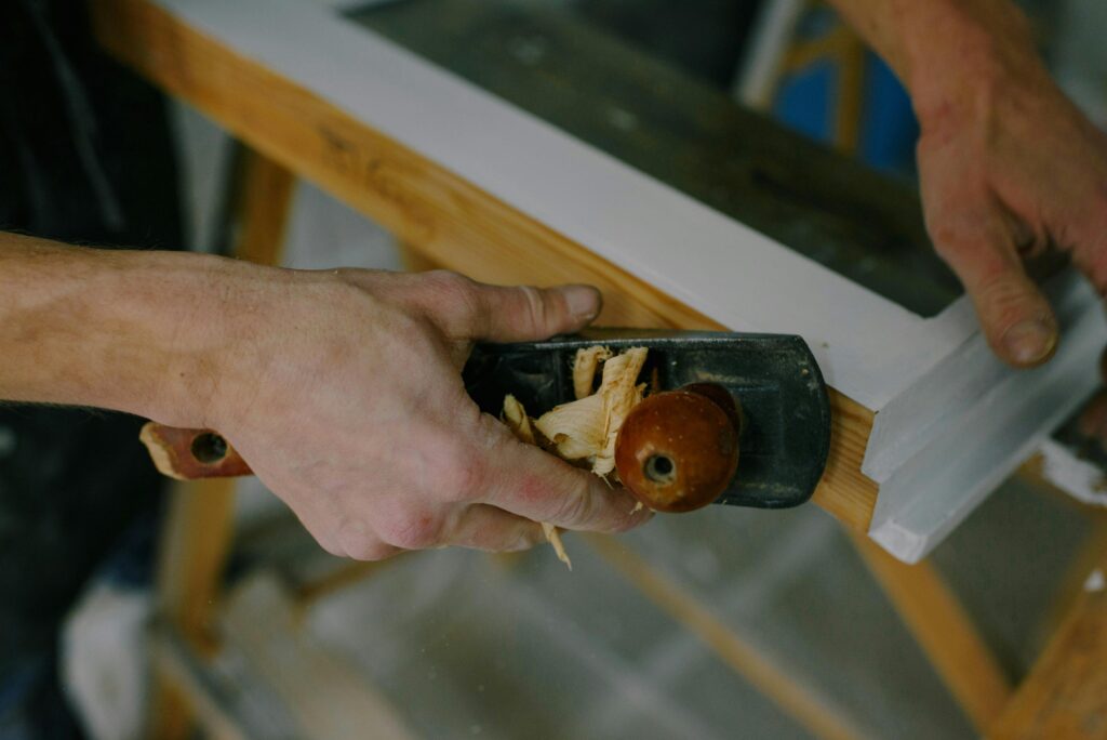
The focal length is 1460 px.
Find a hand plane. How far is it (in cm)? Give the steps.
Location: (667, 367)
Endpoints: (142, 433), (828, 400)
Span in the image = sqrt((828 - 142)^2 + (433 - 400)^2) = 687 px
Physical span ≈ 24.1 cm
Depth = focal length * physical span / span in the image = 1460 * 24.1 / 687 = 51.2 cm
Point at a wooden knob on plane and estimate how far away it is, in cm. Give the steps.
Location: (680, 448)
Endpoints: (636, 497), (729, 394)
Span in the image = sqrt((729 - 636)^2 + (497 - 394)^2) = 139 px
Physical span ≈ 4.5 cm
Depth = focal length * physical span / span in the image = 1460 * 4.5 / 139 = 47.3 cm
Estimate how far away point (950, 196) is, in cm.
61.0
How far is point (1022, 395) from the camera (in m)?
0.597
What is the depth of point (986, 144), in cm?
61.2
